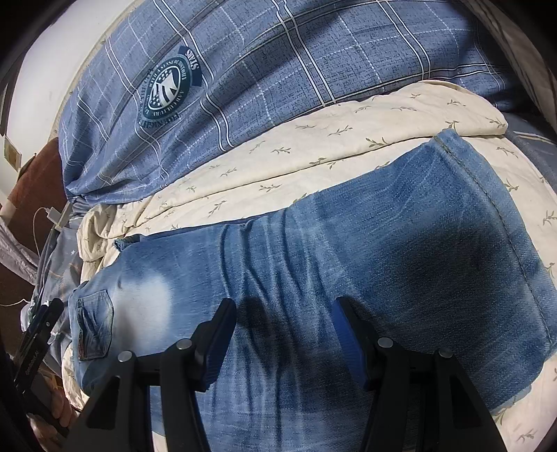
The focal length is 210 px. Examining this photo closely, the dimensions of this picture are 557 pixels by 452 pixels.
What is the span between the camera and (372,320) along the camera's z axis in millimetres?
99

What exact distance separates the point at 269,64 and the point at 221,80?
0.234 feet

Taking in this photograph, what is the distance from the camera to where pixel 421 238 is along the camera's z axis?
9.7 cm

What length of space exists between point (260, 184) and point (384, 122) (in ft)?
0.474

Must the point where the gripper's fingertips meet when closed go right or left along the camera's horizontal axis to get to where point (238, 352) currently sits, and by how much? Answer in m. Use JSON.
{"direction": "left", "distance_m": 0.028}

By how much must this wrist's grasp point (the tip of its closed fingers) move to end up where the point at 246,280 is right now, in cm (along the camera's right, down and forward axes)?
(-2.4, -1.4, 0.3)

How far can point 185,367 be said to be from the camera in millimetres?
63

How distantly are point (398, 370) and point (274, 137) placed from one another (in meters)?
0.267

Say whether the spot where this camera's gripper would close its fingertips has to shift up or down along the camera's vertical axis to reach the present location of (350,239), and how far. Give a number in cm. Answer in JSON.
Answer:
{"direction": "up", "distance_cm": 4.0}

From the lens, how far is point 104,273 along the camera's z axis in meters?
0.258

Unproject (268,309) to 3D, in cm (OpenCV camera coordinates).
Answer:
(-0.8, 3.8, 12.1)

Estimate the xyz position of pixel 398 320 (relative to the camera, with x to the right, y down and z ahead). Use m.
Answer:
(0.059, 0.039, 0.093)

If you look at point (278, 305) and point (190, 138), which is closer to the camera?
point (278, 305)

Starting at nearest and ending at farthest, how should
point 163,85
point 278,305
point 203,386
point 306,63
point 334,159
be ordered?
point 203,386 → point 278,305 → point 334,159 → point 306,63 → point 163,85

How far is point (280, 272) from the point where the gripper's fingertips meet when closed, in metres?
0.020

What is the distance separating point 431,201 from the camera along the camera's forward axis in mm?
97

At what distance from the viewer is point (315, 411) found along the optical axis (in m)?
0.088

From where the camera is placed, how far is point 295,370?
4.08 inches

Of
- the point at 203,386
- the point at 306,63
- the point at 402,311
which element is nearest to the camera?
the point at 203,386

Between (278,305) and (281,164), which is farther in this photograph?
(281,164)

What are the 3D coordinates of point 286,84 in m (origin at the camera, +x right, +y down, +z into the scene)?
(0.006, -0.221, 0.233)

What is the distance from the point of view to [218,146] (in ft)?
0.964

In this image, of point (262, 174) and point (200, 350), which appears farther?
point (262, 174)

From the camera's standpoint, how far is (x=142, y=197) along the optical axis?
38.3 cm

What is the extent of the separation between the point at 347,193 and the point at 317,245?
40mm

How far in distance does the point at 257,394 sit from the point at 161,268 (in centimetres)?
15.4

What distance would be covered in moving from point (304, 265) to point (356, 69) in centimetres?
26.5
